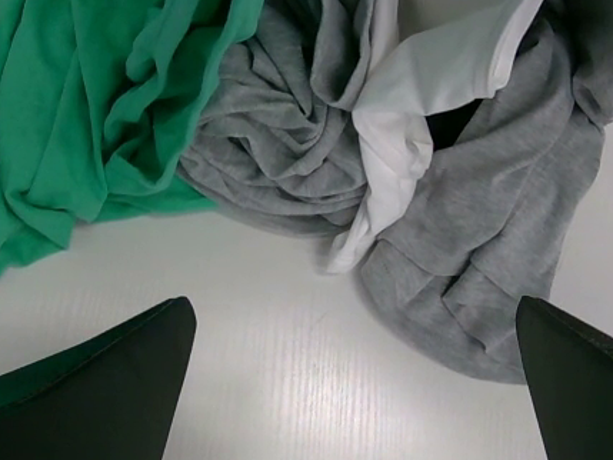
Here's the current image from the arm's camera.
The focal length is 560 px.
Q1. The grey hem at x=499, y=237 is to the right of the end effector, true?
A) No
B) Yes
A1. B) Yes

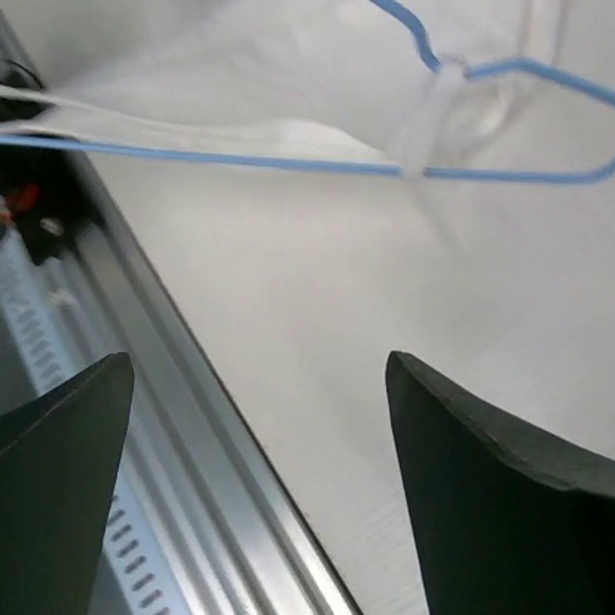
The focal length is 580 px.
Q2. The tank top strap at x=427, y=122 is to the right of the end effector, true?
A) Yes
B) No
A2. A) Yes

